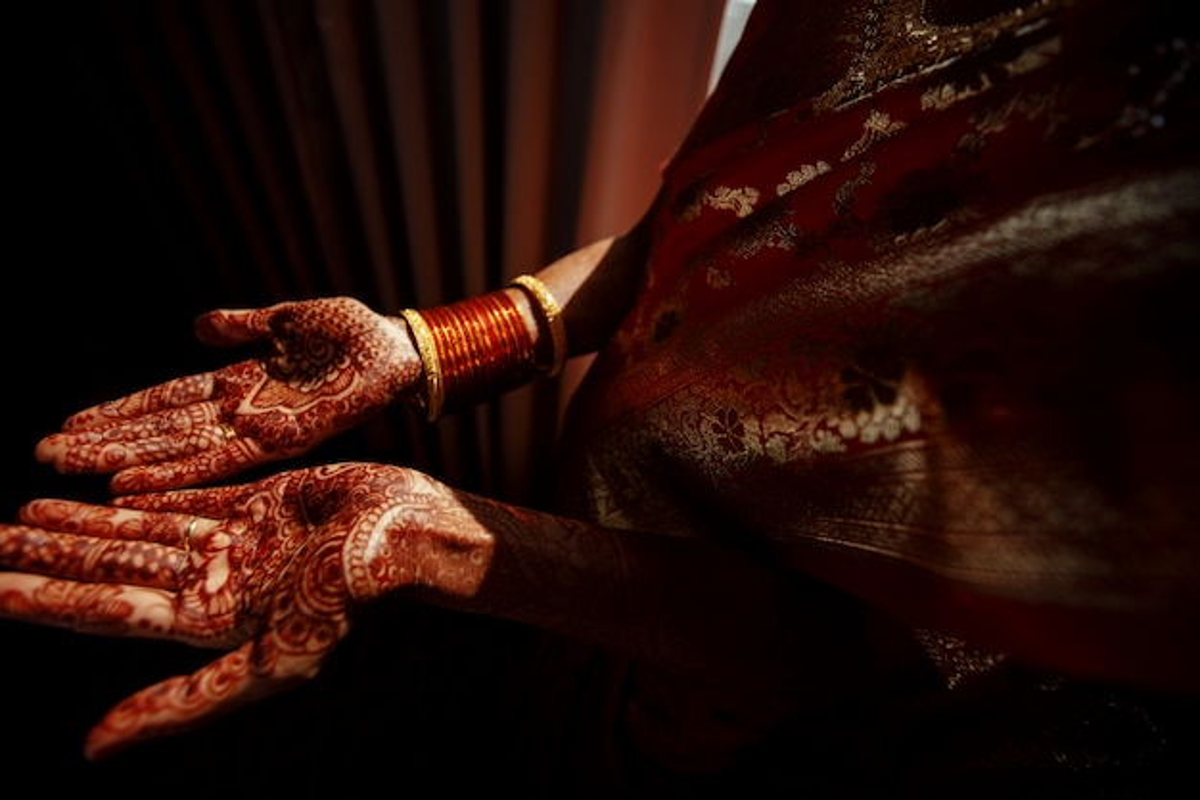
(1) How long is the gold bangle seen at x=426, y=361 physically? Reply in plain English.
Solution: My estimate is 6 centimeters.
